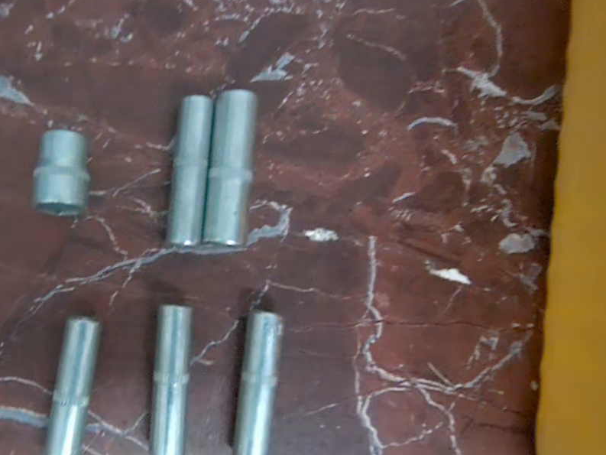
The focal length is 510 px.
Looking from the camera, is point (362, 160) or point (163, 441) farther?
point (362, 160)

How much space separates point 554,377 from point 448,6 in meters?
0.128

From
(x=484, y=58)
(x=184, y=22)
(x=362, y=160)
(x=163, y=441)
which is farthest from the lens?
(x=484, y=58)

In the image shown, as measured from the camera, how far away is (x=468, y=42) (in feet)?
0.725

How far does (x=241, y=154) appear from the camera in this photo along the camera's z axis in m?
0.171

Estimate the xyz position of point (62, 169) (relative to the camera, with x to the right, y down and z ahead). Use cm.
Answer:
(-7.2, -1.7, 14.4)

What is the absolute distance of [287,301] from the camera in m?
0.187

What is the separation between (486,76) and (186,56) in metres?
0.112

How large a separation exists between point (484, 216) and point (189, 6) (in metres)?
0.129

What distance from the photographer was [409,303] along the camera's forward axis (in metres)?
0.205

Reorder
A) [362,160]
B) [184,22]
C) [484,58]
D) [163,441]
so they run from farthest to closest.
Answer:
[484,58], [362,160], [184,22], [163,441]

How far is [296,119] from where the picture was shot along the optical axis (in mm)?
193

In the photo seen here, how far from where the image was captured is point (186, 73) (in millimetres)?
178

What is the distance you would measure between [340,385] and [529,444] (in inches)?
2.85

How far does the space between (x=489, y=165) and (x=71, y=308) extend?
6.27 inches

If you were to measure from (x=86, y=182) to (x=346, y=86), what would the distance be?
10.0 centimetres

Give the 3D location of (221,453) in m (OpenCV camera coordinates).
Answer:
(-0.028, 0.072, 0.175)

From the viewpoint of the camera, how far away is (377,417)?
0.646 ft

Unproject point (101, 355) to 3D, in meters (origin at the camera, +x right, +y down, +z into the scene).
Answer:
(-0.066, 0.040, 0.160)

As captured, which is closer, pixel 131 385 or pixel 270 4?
pixel 131 385

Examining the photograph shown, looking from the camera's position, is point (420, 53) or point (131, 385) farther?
point (420, 53)

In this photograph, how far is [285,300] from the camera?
0.187 m

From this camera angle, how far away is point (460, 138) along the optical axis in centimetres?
21.7
